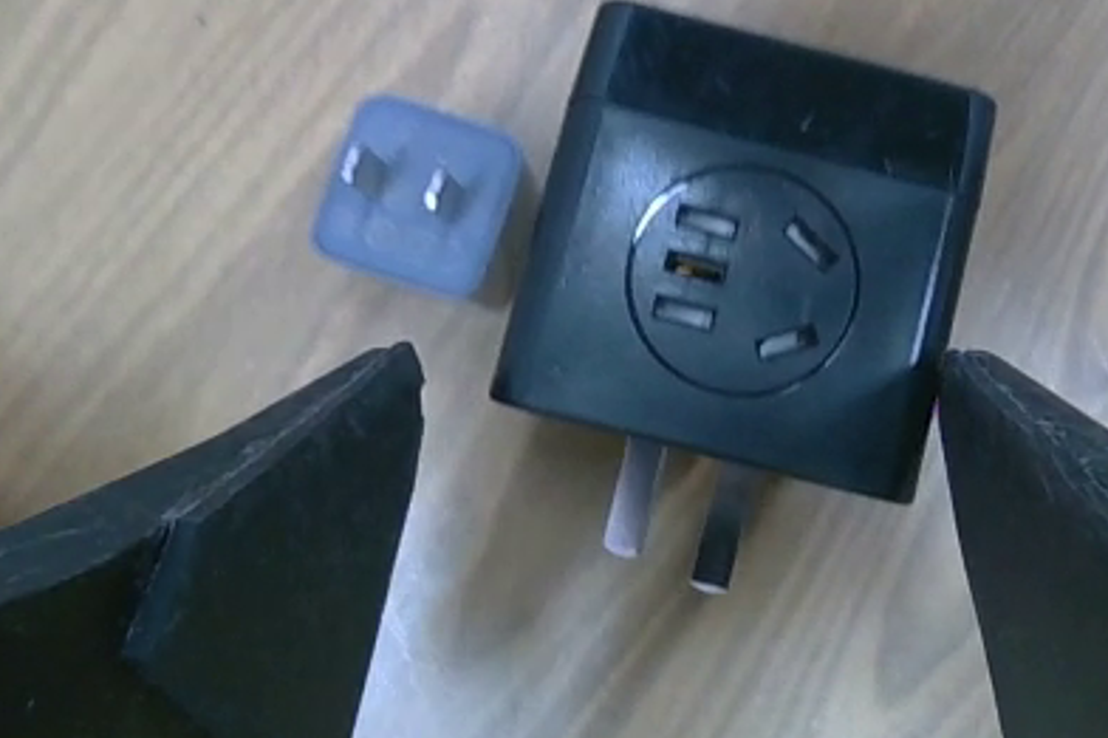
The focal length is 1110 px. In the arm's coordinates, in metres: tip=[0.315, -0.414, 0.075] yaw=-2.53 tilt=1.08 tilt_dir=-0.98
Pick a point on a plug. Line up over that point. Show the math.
Plug: at (736, 289)
Going straight down, the gripper lands at: (679, 368)
Error right in the image ≈ 0.008 m
Error up in the image ≈ 0.009 m
Image right, in the arm's axes = (cos(yaw), sin(yaw)) = (cos(-2.53), sin(-2.53)) = (-0.819, -0.574)
Image up, in the arm's axes = (-sin(yaw), cos(yaw)) = (0.574, -0.819)
Move = error right × image right + error up × image up = 0.008 × (-0.819, -0.574) + 0.009 × (0.574, -0.819) = (-0.001, -0.012) m
Target = tip + move = (0.315, -0.414) + (-0.001, -0.012) = (0.314, -0.426) m
Length of the move = √((-0.001)² + (-0.012)²) = 0.012 m
Lined up to begin with (within 0.02 m)? 0.012 < 0.02, so yes
